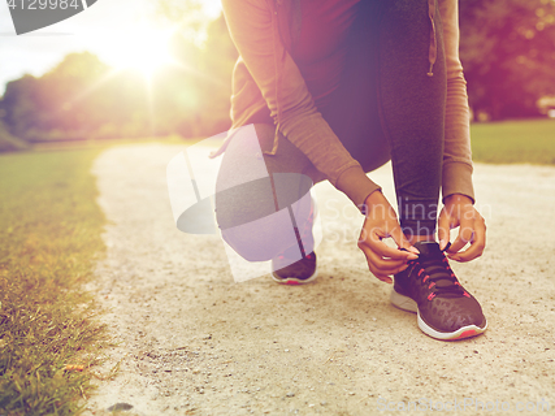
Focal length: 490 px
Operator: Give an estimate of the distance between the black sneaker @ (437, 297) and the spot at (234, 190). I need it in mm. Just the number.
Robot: 410
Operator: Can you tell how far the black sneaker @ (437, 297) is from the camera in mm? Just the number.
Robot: 794
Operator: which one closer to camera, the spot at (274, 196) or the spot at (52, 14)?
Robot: spot at (274, 196)
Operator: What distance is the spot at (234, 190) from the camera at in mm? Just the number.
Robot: 914
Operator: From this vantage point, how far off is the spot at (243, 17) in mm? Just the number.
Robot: 845
